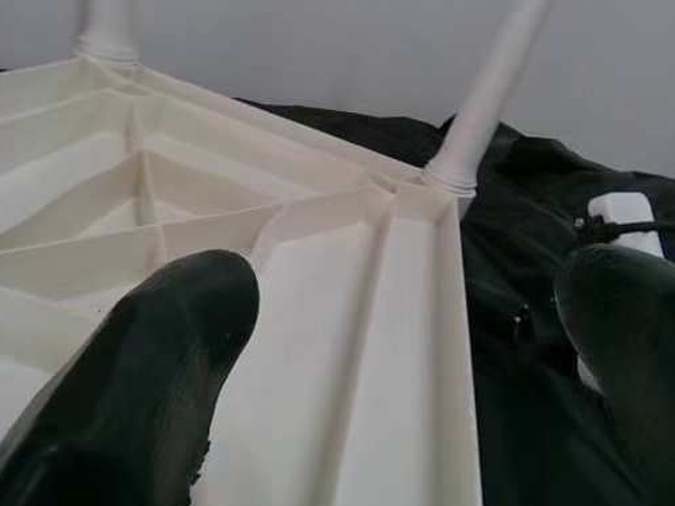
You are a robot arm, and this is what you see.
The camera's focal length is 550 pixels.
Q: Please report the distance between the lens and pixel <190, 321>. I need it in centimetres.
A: approx. 7.6 cm
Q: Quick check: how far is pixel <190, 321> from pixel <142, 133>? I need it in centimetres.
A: approx. 28.6 cm
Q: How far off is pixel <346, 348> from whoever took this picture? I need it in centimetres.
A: approx. 22.6 cm
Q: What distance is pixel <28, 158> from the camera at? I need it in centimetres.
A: approx. 28.0 cm
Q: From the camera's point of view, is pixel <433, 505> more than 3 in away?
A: yes
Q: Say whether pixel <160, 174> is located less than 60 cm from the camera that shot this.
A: yes
